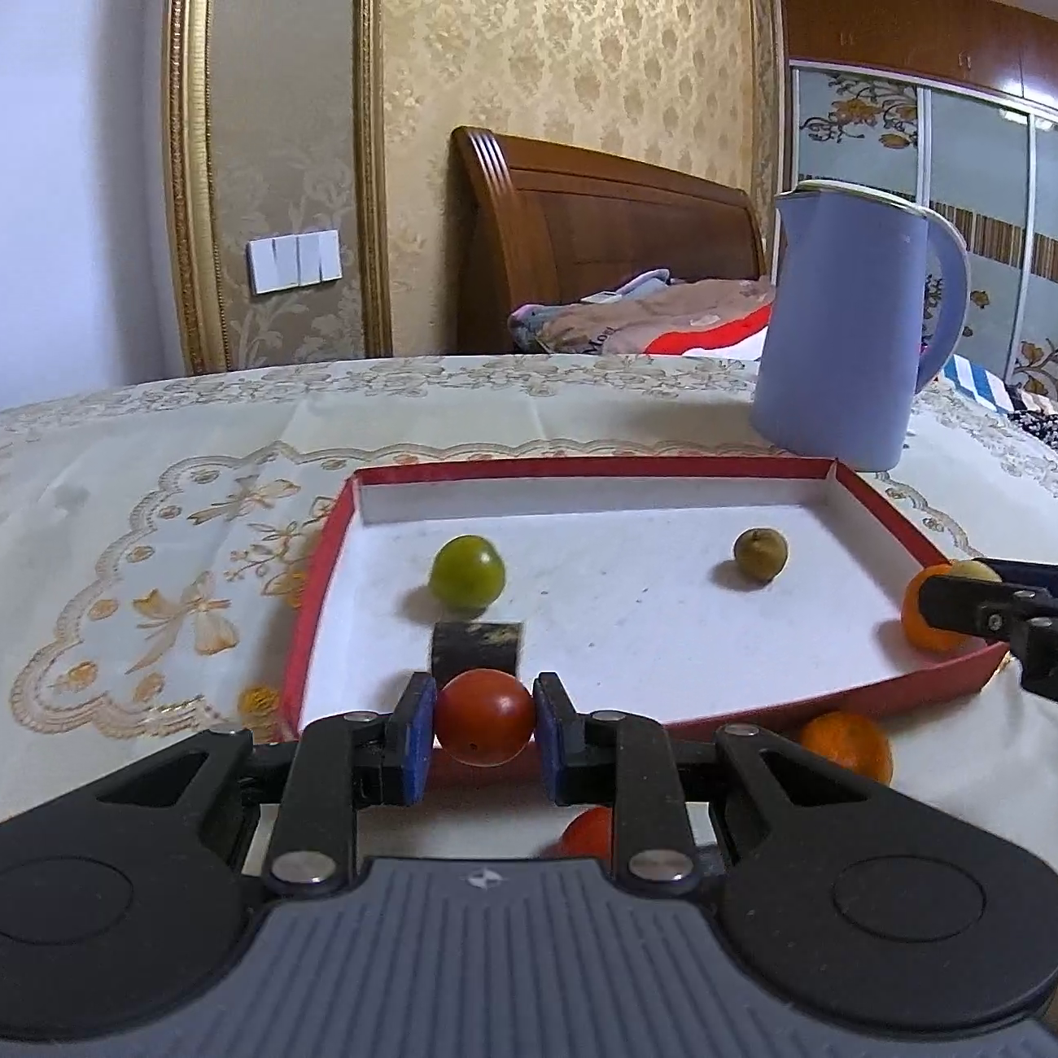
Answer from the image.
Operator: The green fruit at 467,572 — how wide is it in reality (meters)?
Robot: 0.036
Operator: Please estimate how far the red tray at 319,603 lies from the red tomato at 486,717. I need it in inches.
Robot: 5.5
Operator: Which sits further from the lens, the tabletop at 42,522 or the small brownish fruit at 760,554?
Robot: tabletop
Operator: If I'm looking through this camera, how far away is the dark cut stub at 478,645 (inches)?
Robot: 8.7
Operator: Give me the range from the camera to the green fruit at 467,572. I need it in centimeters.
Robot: 27.5
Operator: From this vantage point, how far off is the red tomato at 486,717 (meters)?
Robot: 0.134
